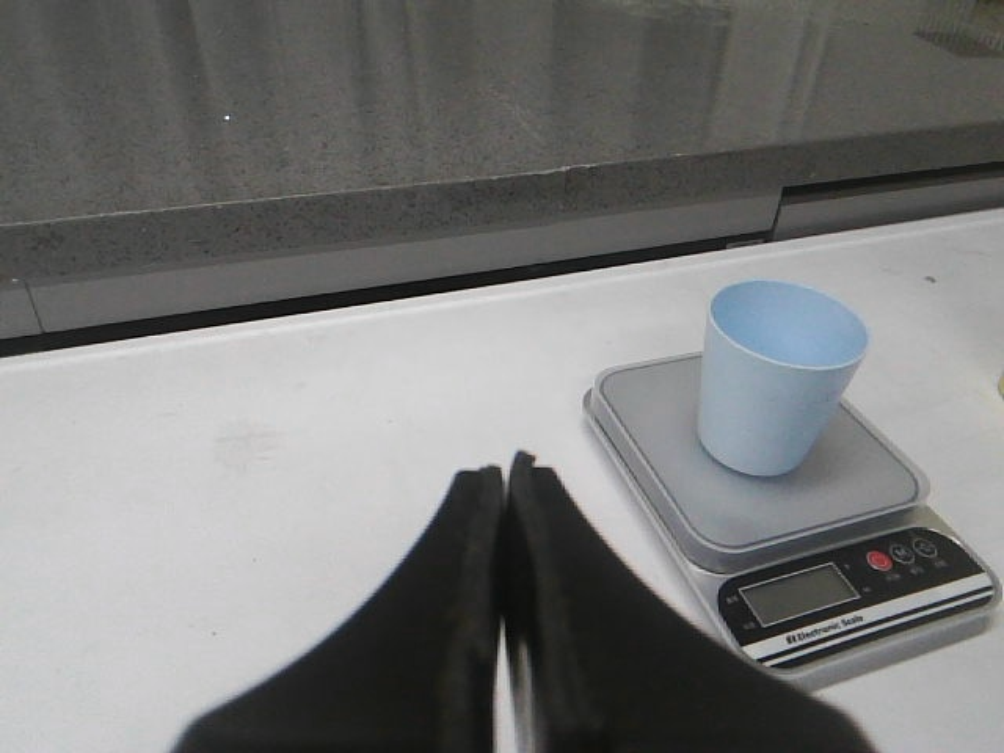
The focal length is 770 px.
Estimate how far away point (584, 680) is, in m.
0.064
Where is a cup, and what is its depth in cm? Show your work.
Pixel: (786, 345)
Opposite edges: (720, 462), (808, 287)
Apparent span = √((808 − 720)² + (462 − 287)²) = 196 px
Actual span ≈ 10.3 cm
Distance = focal length × actual span / apparent span = 770 × 10.3 / 196 = 40.5 cm
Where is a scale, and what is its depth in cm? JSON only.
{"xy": [824, 571], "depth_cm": 38.1}
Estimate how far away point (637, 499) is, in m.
0.422
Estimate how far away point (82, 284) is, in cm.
52.2
